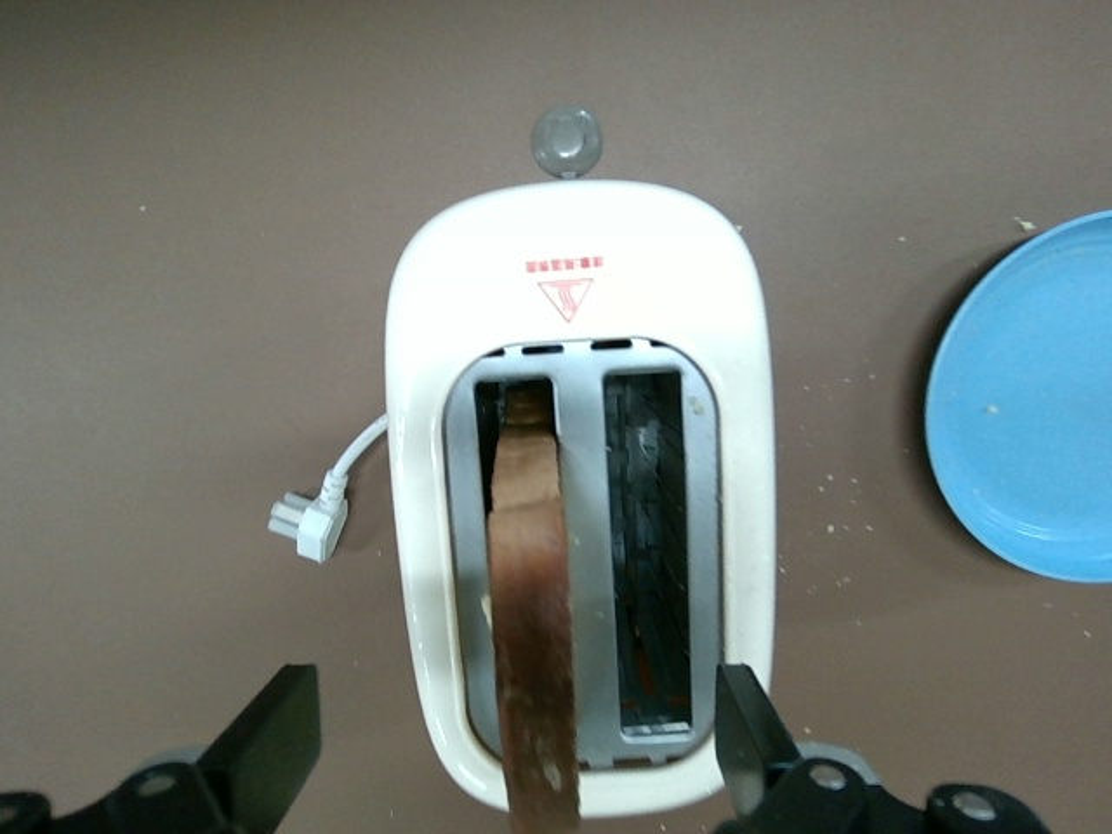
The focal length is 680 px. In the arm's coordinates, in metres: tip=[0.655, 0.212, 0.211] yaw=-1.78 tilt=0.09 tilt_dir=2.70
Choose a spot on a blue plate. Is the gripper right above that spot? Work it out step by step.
Blue plate: at (1020, 374)
Where the gripper would land: (519, 680)
Gap right in the image ≈ 0.259 m
Gap up in the image ≈ 0.048 m
Image right, in the arm's axes = (cos(yaw), sin(yaw)) = (cos(-1.78), sin(-1.78)) = (-0.208, -0.978)
Image up, in the arm's axes = (-sin(yaw), cos(yaw)) = (0.978, -0.208)
Move = gap right * image right + gap up * image up = 0.259 * (-0.208, -0.978) + 0.048 * (0.978, -0.208) = (-0.007, -0.263) m
New position = tip + move = (0.655, 0.212) + (-0.007, -0.263) = (0.648, -0.051) m
Length of the move = sqrt((-0.007)^2 + (-0.263)^2) = 0.263 m
Lined up (within 0.02 m)? 0.263 >= 0.02, so no
